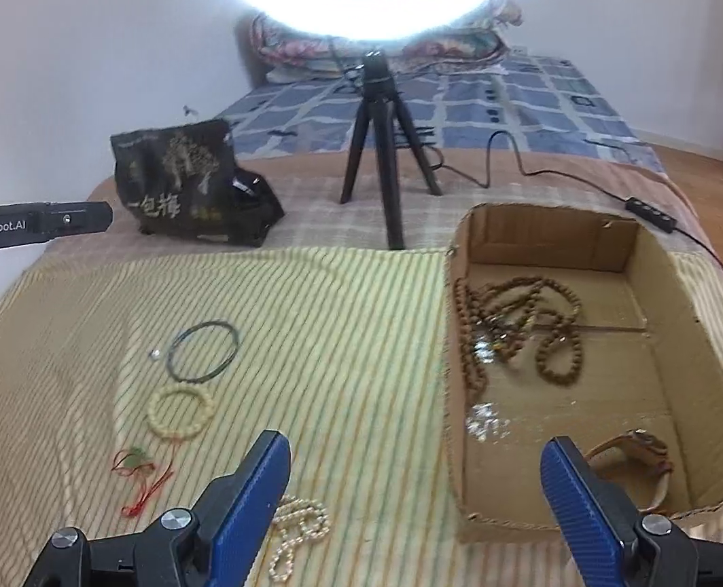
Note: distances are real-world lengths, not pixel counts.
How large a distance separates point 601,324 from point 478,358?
11.1 cm

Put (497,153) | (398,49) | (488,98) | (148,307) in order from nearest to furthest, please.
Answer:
1. (148,307)
2. (497,153)
3. (488,98)
4. (398,49)

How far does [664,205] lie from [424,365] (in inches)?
15.84

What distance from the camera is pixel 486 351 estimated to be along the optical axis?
0.978 ft

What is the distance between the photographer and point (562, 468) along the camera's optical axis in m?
0.092

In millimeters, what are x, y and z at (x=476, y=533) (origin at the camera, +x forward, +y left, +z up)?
(177, -55, -119)

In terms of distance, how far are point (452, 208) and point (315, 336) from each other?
8.93 inches

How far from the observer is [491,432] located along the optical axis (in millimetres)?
248

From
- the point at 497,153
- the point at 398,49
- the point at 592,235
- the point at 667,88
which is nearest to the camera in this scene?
the point at 592,235

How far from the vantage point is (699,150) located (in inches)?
50.95

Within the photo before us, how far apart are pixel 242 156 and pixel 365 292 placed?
0.462m

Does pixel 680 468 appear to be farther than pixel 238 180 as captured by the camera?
No

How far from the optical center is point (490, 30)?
0.916 metres

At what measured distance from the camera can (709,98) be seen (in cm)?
113.1

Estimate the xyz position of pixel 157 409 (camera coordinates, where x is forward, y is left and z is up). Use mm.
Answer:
(305, 169, -90)

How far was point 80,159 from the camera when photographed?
61.9cm

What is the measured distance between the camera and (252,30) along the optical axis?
1002mm

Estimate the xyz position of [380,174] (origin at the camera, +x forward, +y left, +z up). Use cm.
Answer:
(39.9, -1.7, 11.6)

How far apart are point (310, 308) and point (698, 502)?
0.337 metres

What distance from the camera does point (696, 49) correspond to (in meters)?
1.026

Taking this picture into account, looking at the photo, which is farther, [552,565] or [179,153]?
[179,153]

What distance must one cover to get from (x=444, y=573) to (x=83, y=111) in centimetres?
85.5

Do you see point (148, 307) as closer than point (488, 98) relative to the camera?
Yes
